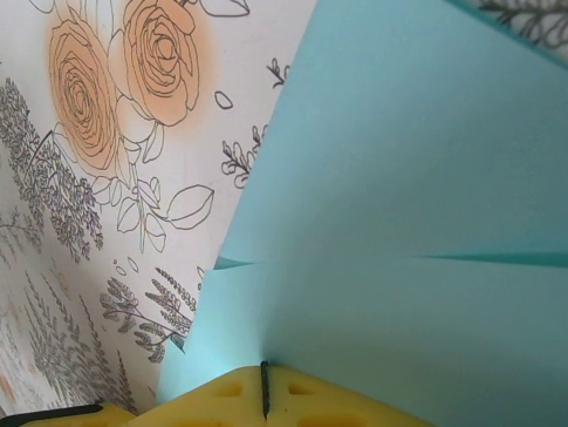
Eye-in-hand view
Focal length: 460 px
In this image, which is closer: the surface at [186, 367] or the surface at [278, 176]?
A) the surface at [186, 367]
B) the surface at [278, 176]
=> B)
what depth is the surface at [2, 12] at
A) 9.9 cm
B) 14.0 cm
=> B)
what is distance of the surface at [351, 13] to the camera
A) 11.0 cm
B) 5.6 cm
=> B)
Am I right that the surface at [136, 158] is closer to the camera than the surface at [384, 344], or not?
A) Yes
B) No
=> B)
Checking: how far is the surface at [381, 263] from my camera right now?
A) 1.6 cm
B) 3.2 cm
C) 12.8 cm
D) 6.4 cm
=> D)
